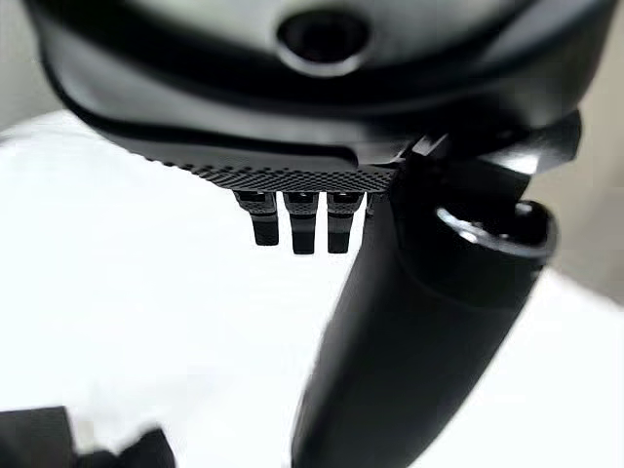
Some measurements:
Find the depth of point (x=516, y=86). Round it.
It's 5 centimeters away.

From this vantage point, how far off is point (x=231, y=277)? Round it.
It's 38 centimeters away.

From this vantage point, how far off is point (x=99, y=15)? Round it.
That's 4 centimeters.

How far into the scene is point (x=284, y=440), counting from the camera? Round it.
Depth: 23 centimeters.

Can you tell how far point (x=375, y=271) is from the camera? Round it.
Roughly 7 centimeters from the viewpoint.

